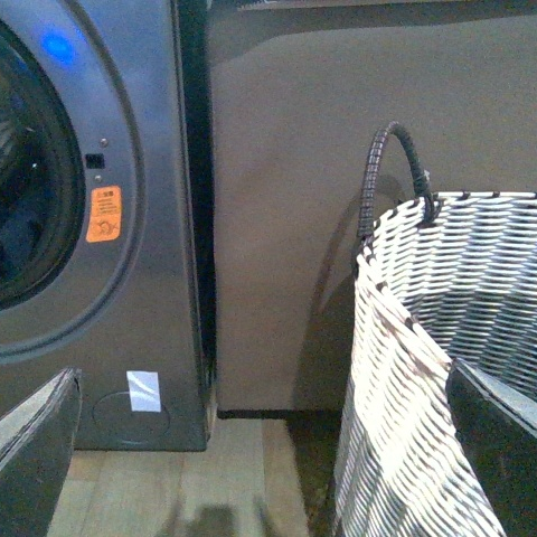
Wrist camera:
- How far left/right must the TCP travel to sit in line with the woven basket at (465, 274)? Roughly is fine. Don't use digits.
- Right: twenty-four centimetres
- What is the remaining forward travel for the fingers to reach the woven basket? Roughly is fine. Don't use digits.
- Thirty centimetres
